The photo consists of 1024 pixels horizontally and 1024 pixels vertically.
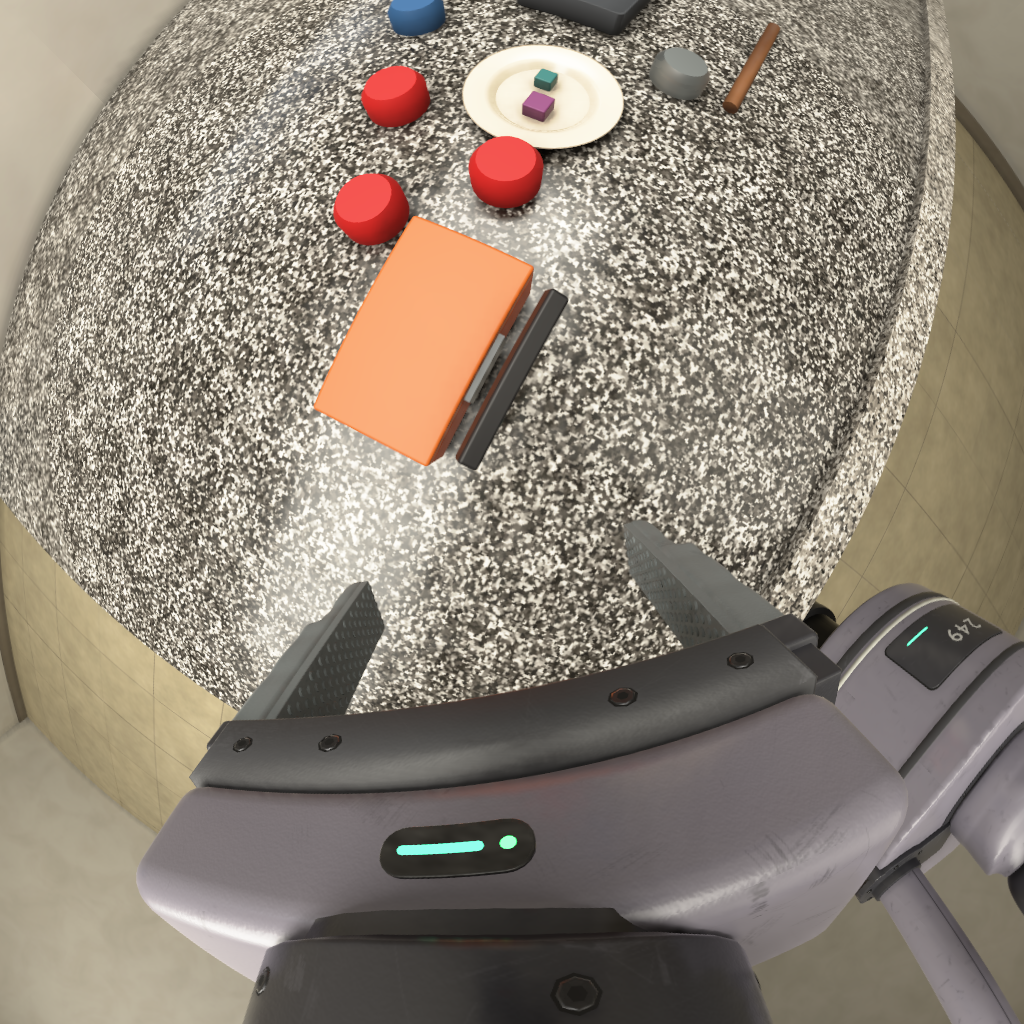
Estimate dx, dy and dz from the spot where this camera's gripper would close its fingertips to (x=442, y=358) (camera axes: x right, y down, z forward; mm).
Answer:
(-48, -145, 134)

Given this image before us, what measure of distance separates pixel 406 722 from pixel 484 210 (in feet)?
1.439

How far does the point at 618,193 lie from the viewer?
35.1cm

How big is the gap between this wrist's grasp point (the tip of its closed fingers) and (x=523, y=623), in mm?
282

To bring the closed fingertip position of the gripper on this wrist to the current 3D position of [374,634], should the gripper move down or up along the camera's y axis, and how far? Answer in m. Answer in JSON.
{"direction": "down", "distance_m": 0.023}

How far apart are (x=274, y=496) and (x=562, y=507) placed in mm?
302

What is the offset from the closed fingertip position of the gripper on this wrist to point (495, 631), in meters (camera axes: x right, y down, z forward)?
(-0.012, 0.098, 0.269)

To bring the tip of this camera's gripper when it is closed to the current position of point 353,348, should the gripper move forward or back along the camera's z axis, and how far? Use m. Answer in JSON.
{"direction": "forward", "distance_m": 0.131}

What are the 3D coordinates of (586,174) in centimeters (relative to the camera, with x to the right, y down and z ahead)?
(7.5, -34.0, 34.6)

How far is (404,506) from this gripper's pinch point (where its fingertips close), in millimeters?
261

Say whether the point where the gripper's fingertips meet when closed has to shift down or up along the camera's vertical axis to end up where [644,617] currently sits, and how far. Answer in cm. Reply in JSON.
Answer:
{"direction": "down", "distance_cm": 8.5}

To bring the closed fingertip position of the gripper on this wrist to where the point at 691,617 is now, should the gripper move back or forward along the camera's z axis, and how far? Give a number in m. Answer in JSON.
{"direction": "back", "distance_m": 0.071}

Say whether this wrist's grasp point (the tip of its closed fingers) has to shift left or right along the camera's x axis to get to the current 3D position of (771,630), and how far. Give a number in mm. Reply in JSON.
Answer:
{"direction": "right", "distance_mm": 61}

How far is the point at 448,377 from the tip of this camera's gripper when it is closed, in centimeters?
19.4

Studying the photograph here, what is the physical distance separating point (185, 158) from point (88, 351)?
0.959 ft

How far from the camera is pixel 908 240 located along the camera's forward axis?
0.334m

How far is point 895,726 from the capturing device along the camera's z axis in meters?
0.277

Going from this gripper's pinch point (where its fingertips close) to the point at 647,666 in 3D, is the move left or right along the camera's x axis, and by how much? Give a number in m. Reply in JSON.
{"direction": "right", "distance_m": 0.028}

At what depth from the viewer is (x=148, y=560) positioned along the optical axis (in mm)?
439

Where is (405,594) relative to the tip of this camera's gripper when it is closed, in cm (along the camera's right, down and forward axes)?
(-10.6, 5.8, 26.0)
